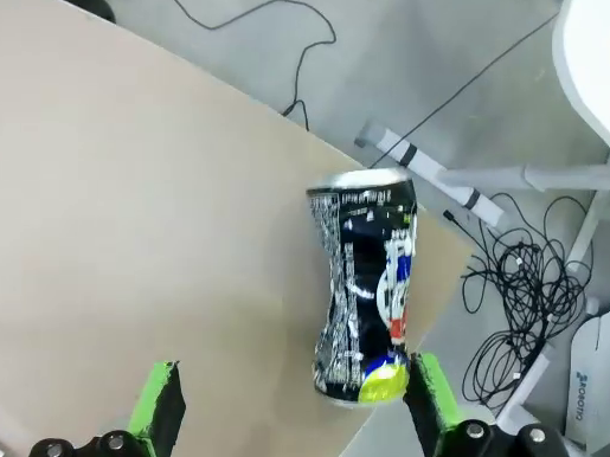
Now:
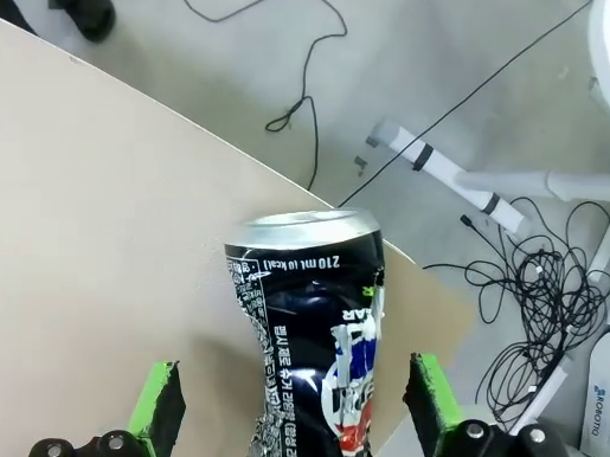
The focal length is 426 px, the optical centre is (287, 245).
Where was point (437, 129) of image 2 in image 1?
[421, 130]
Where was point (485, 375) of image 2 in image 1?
[470, 363]
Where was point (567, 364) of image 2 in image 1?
[550, 351]
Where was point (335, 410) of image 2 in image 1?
[386, 307]
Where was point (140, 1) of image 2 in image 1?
[139, 10]
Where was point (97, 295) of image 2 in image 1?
[187, 240]
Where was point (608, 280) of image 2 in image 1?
[585, 270]
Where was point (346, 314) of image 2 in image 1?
[394, 233]
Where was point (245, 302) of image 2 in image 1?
[327, 225]
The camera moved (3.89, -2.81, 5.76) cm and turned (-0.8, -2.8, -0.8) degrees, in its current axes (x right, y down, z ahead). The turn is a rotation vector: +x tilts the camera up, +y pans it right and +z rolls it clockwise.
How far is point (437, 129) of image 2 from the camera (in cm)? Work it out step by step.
Same point in image 1: (421, 130)
Lens distortion: too large to triangulate
Estimated depth ≈ 104.1 cm
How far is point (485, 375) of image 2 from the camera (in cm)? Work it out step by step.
Same point in image 1: (470, 363)
Lens distortion: too large to triangulate
Estimated depth ≈ 114.0 cm
